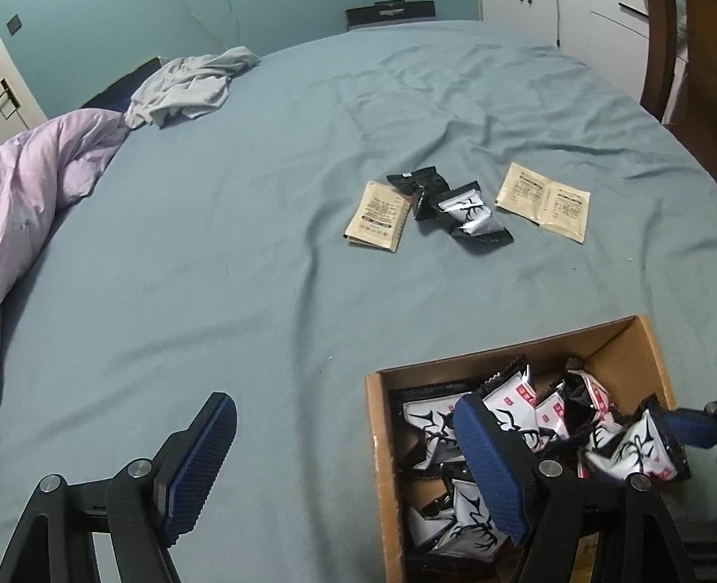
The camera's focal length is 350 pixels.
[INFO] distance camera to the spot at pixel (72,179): 473 mm
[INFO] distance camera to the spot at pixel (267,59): 689 mm
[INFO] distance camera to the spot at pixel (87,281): 352 mm
